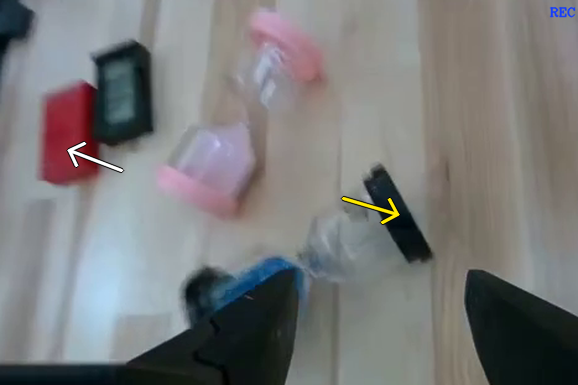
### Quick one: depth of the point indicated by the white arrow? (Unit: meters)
about 0.25 metres

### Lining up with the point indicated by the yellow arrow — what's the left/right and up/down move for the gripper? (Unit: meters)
right by 0.01 metres, then up by 0.00 metres

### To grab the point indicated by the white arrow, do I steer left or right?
left

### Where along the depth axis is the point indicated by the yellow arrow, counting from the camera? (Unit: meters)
about 0.15 metres

